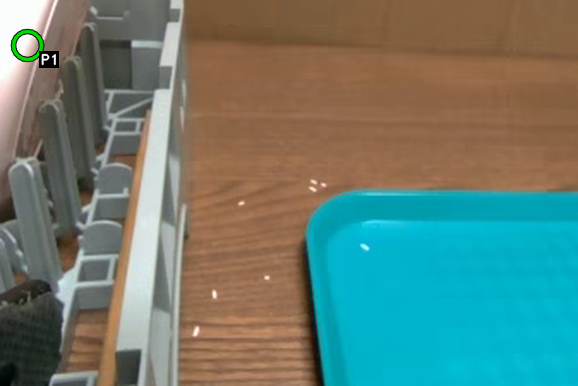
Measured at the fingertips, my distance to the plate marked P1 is nineteen centimetres.
